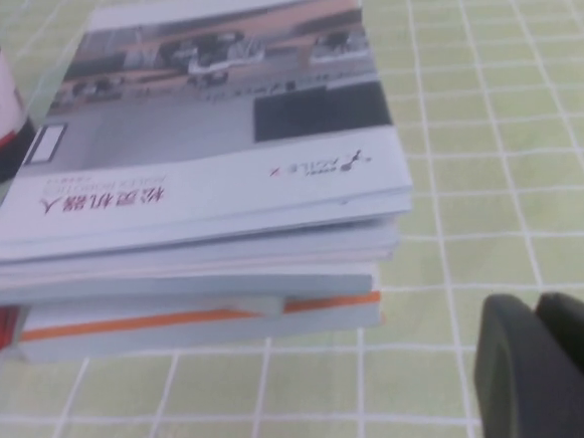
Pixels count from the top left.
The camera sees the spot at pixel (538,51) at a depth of 51 cm.
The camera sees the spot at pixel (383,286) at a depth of 33 cm.
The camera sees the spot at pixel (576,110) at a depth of 44 cm.
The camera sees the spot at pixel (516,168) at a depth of 40 cm.
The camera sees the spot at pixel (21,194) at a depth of 33 cm.
